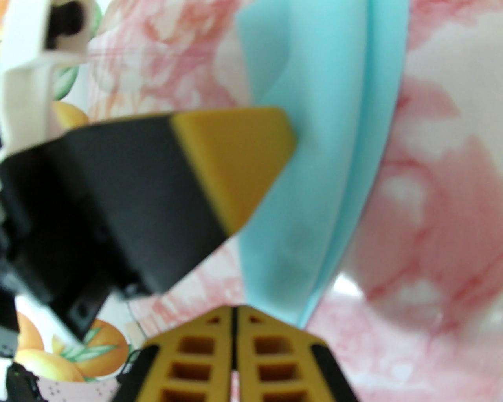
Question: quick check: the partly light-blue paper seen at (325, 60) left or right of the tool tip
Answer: Right

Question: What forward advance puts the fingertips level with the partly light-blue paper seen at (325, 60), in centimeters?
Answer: 2.9 centimeters

